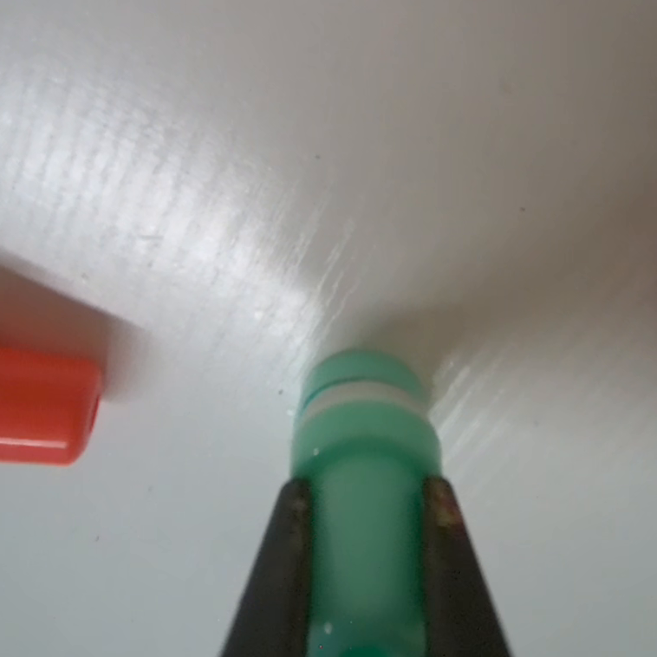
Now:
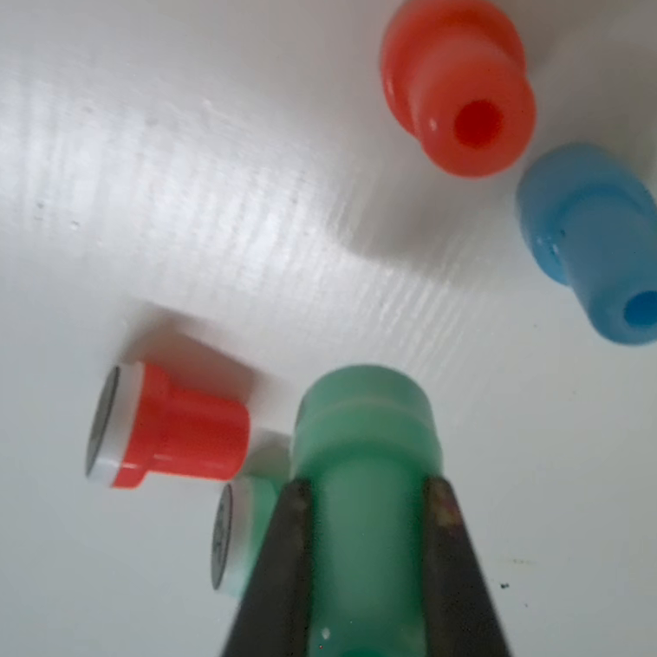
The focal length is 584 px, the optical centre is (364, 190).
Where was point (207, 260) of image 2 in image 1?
hidden
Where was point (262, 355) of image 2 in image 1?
hidden
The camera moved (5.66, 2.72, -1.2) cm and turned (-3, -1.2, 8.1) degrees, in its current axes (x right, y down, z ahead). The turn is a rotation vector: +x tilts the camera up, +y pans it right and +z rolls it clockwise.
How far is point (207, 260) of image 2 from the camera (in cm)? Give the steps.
Same point in image 1: hidden, so can't triangulate
Depth by eye ≈ 13.9 cm
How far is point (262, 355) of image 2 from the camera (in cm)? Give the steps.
Same point in image 1: hidden, so can't triangulate
Depth by eye ≈ 15.2 cm
